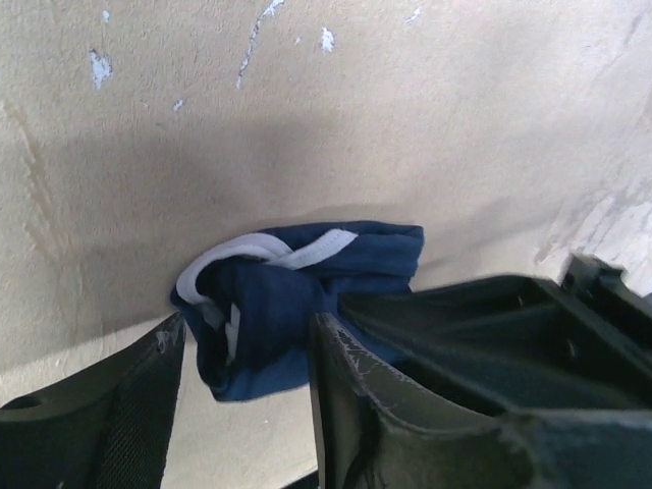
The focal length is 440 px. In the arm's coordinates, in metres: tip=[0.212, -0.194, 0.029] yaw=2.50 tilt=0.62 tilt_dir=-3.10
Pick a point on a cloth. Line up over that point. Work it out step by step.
Cloth: at (270, 279)
Where the gripper would land: (255, 322)
Offset right in the image ≈ 0.009 m
Offset up in the image ≈ 0.011 m
Image right, in the arm's axes = (cos(yaw), sin(yaw)) = (cos(2.50), sin(2.50)) = (-0.801, 0.598)
Image up, in the arm's axes = (-sin(yaw), cos(yaw)) = (-0.598, -0.801)
Move = offset right · image right + offset up · image up = 0.009 · (-0.801, 0.598) + 0.011 · (-0.598, -0.801) = (-0.014, -0.003) m
Goal = tip + move = (0.212, -0.194) + (-0.014, -0.003) = (0.198, -0.197) m
Distance to move = √((-0.014)² + (-0.003)²) = 0.014 m
Lined up before moving (within 0.02 m)? 0.014 < 0.02, so yes
